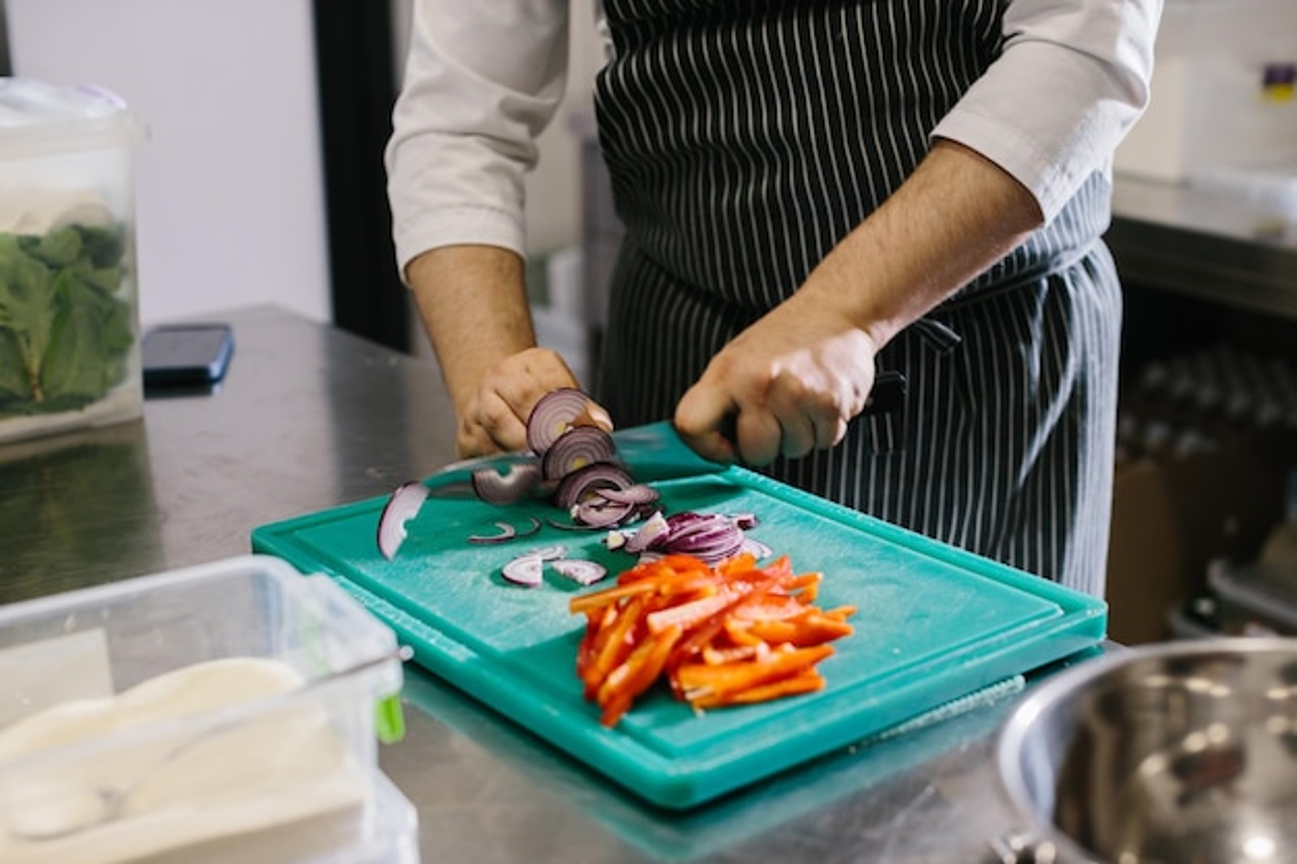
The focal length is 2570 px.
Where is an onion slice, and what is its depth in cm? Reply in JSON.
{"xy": [562, 417], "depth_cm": 171.7}
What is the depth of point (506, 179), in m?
2.00
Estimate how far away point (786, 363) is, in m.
1.65
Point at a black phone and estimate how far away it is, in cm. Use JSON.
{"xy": [187, 355], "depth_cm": 212.2}
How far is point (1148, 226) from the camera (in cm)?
261.8
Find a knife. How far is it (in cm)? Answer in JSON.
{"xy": [647, 446], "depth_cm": 178.1}
